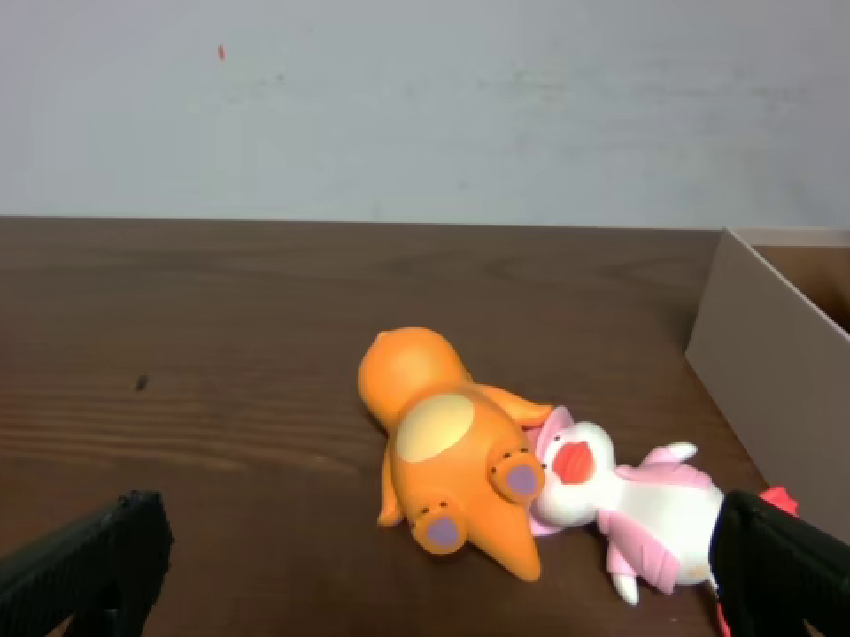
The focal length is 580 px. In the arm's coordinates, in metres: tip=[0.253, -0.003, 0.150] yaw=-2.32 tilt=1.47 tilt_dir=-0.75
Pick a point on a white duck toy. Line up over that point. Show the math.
White duck toy: pixel (652, 503)
Going straight down, the gripper lands: below the picture
Offset right in the picture: about 0.102 m
Offset up in the picture: about 0.112 m
Picture right, in the arm's axes = (cos(yaw), sin(yaw)) = (cos(-2.32), sin(-2.32)) = (-0.681, -0.732)
Picture up, in the arm's axes = (-sin(yaw), cos(yaw)) = (0.732, -0.681)
Move = offset right * picture right + offset up * picture up = 0.102 * (-0.681, -0.732) + 0.112 * (0.732, -0.681) = (0.013, -0.151) m
Goal = tip + move = (0.253, -0.003) + (0.013, -0.151) = (0.266, -0.154) m
Length of the move = sqrt(0.013^2 + (-0.151)^2) = 0.152 m
Lined up to begin with (within 0.02 m)? 0.152 >= 0.02, so no
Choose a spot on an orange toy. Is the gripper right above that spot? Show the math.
Orange toy: pixel (464, 475)
Going straight down, the gripper lands: below the picture
Offset right in the picture: about 0.017 m
Offset up in the picture: about 0.109 m
Picture right, in the arm's axes = (cos(yaw), sin(yaw)) = (cos(-2.32), sin(-2.32)) = (-0.681, -0.732)
Picture up, in the arm's axes = (-sin(yaw), cos(yaw)) = (0.732, -0.681)
Move = offset right * picture right + offset up * picture up = 0.017 * (-0.681, -0.732) + 0.109 * (0.732, -0.681) = (0.068, -0.087) m
Goal = tip + move = (0.253, -0.003) + (0.068, -0.087) = (0.321, -0.090) m
Length of the move = sqrt(0.068^2 + (-0.087)^2) = 0.110 m
Lined up (within 0.02 m)? 0.110 >= 0.02, so no
